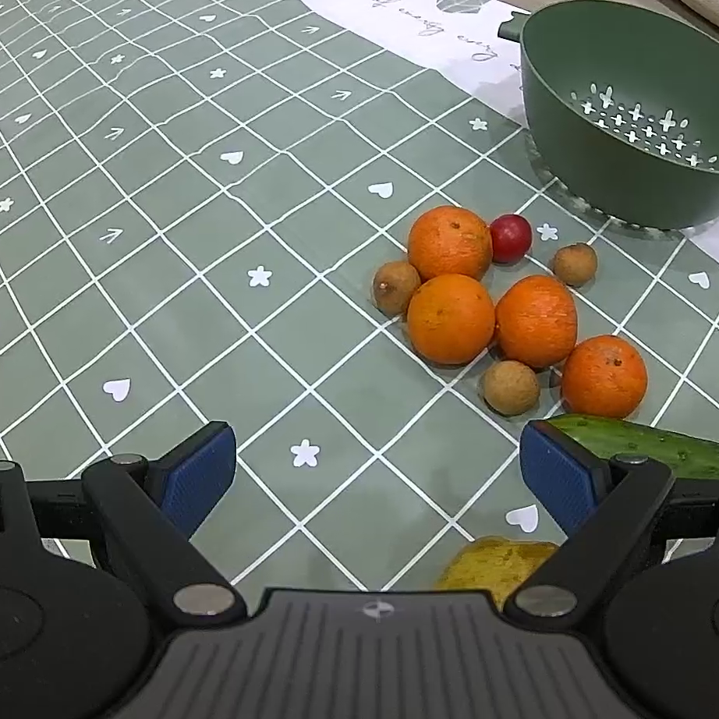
- Which is longer when measured in real life, the yellowish fruit at (510, 385) or the green colander?
- the green colander
- Pretend the robot grabs the yellowish fruit at (510, 385) and brings it to the cucumber. Does the gripper carry it left or right in the frame?
- right
- As the frame is displayed, does the cucumber sit down or up from the green colander?
- down
- The green colander doesn't move. Which way, right or left, does the yellowish fruit at (510, 385) need to travel in the image to reach it?
- right
- Okay, so there's the green colander. Is the yellowish fruit at (510, 385) farther from the camera than that, or closer?
- closer
- To head to the yellowish fruit at (510, 385), should the green colander move down or up in the image?
- down
- If someone dragged the cucumber to the green colander, would that drag bring the object closer to the camera or farther from it?
- farther
